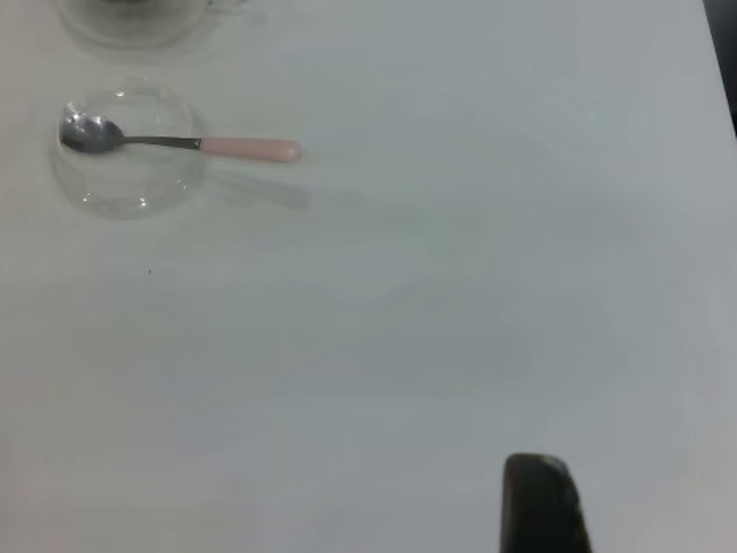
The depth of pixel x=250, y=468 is 46.5 centimetres.
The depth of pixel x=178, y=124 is 55.9 centimetres.
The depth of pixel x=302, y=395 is 48.4 centimetres.
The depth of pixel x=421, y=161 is 55.4 centimetres.
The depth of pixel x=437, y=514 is 45.8 centimetres.
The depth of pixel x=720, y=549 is 45.6 centimetres.
